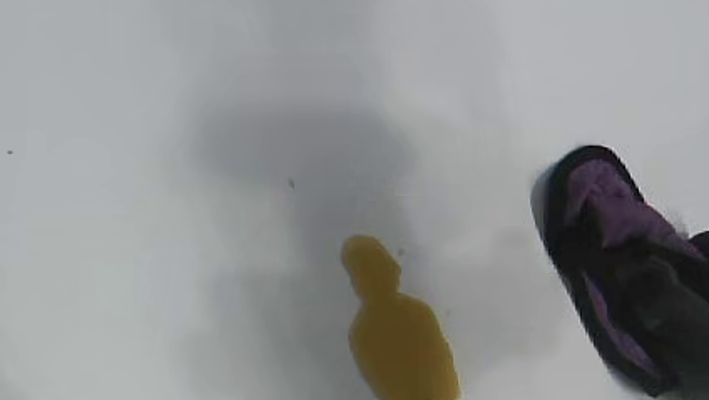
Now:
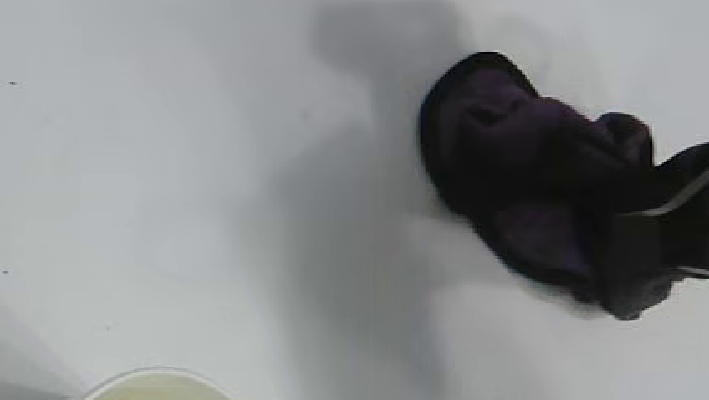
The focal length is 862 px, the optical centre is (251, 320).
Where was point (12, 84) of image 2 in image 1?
[9, 153]
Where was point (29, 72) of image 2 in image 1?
[26, 142]
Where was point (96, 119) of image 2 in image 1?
[89, 187]
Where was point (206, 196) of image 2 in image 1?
[195, 262]
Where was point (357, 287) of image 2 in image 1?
[341, 352]
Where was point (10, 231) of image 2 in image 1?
[3, 295]
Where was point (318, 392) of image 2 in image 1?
out of view
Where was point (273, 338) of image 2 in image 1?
out of view
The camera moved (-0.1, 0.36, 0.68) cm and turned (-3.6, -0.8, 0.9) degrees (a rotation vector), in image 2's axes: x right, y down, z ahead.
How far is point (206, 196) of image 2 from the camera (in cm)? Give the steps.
Match in image 1: (195, 262)
Lens distortion: small
Without the rotation = (195, 262) rotated by (3.6, 0.8, -0.9) degrees = (205, 208)
Parallax in y = 208 - 196 = 12 px
Pixels from centre = 208 - 320 = -112 px
Depth = (focal length · move down - pixels from centre · move ahead) / parallax = (862 · 0.36 - (-112) · 0.68) / 12 = (310.32 - (-76.16)) / 12 = 386.48 / 12 = 32.2 cm
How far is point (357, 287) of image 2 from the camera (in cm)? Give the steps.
Match in image 1: (341, 352)
Lens distortion: small
Without the rotation = (341, 352) rotated by (3.6, 0.8, -0.9) degrees = (353, 296)
Parallax in y = 296 - 287 = 9 px, too small to triangulate
Depth ≈ 35.5 cm
